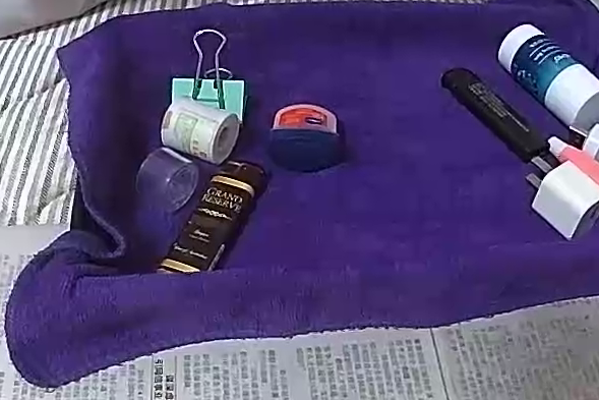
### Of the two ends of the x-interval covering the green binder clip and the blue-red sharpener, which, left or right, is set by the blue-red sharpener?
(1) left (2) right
(2) right

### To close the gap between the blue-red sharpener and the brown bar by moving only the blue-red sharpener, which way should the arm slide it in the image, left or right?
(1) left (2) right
(1) left

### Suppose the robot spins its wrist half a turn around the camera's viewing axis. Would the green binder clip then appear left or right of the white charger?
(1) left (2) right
(2) right

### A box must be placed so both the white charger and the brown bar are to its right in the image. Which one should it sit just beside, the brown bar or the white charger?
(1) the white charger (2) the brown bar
(2) the brown bar

